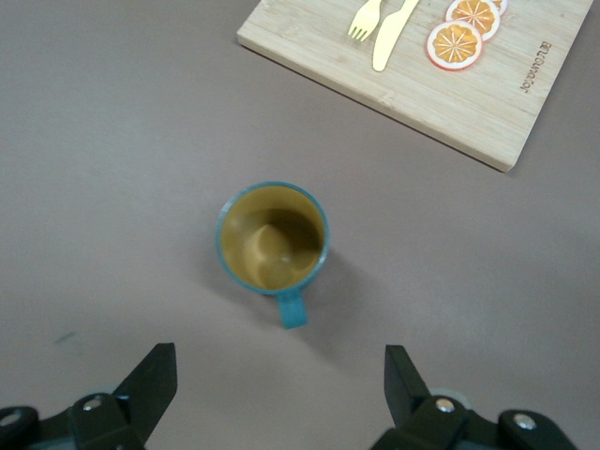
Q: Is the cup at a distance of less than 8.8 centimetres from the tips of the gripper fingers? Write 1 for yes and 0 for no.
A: 0
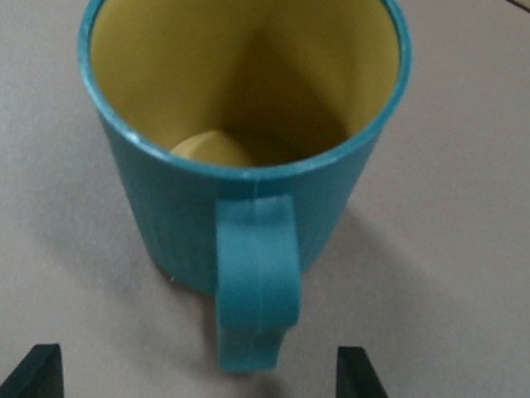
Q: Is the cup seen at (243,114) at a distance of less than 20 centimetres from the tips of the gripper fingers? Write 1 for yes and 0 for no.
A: 1
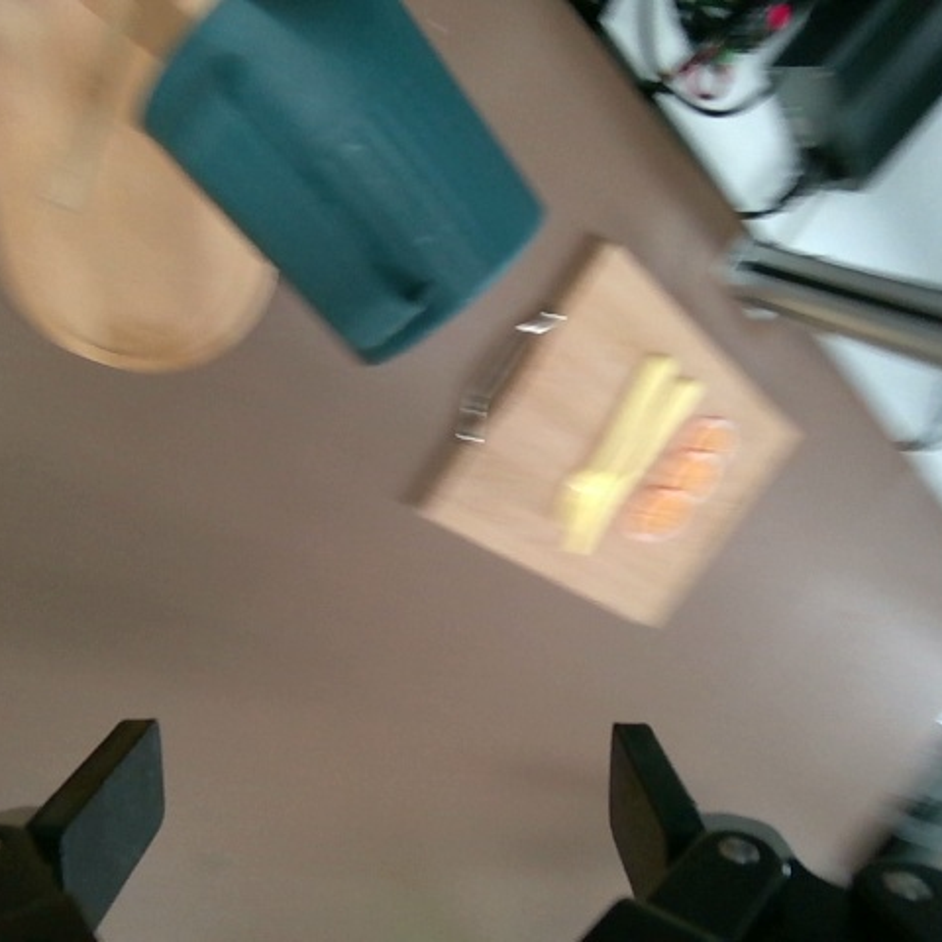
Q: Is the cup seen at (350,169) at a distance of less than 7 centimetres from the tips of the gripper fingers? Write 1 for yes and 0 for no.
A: 0
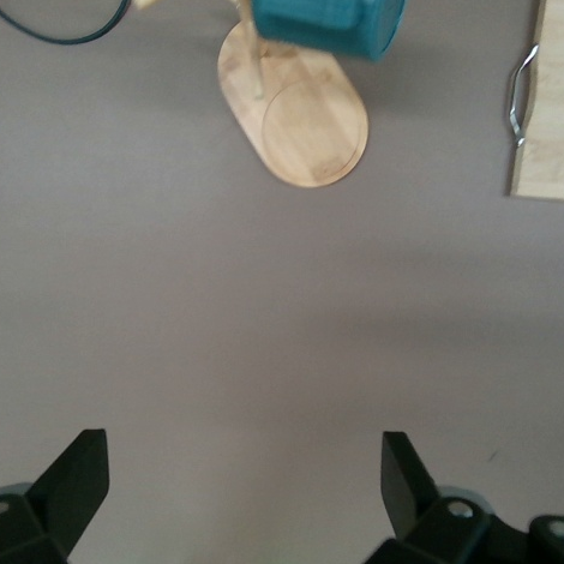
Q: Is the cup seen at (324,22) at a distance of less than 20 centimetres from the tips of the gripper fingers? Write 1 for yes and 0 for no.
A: 0
